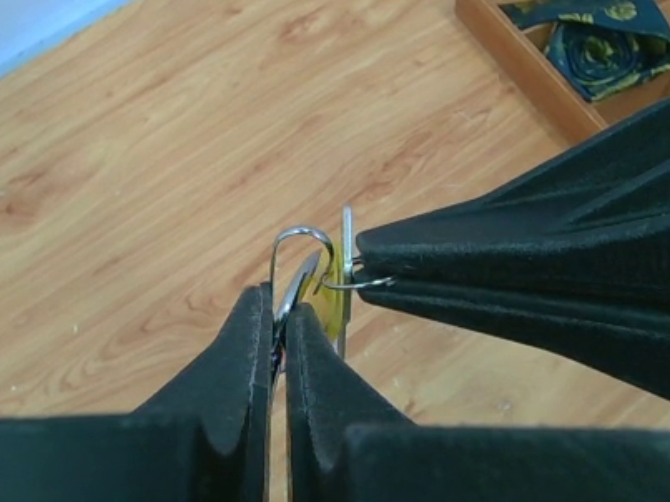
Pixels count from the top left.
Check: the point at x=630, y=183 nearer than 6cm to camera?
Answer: No
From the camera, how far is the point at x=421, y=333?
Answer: I'd estimate 48.9cm.
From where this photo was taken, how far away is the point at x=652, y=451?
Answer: Its depth is about 3.5cm.
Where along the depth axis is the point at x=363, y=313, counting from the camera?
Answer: That's 49.8cm.
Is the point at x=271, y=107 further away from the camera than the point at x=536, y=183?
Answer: Yes
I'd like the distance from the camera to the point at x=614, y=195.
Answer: I'd estimate 11.6cm.
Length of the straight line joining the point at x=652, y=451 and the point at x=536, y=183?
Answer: The distance is about 10.6cm.
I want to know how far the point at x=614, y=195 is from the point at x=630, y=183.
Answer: I get 0.4cm.
